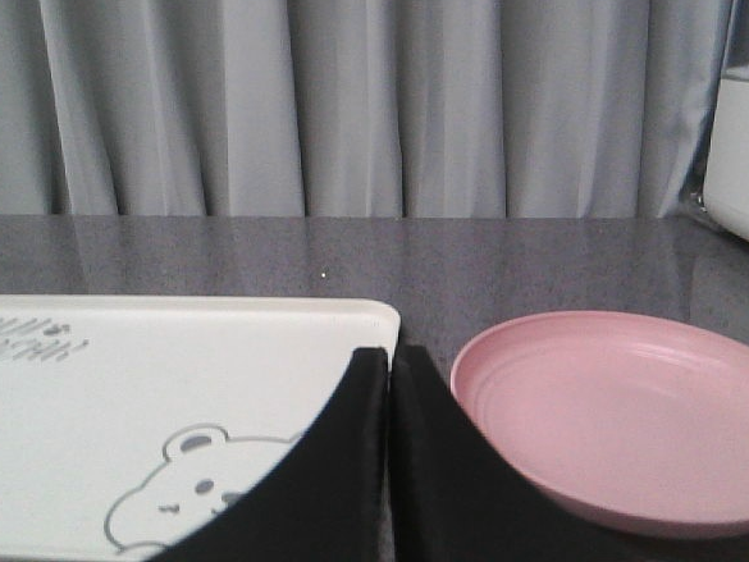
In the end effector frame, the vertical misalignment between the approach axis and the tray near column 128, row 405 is 17 centimetres down.
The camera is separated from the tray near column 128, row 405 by 40 centimetres.
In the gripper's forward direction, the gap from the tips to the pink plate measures 19 centimetres.
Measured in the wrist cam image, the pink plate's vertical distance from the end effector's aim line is 16 centimetres down.
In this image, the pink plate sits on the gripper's right.
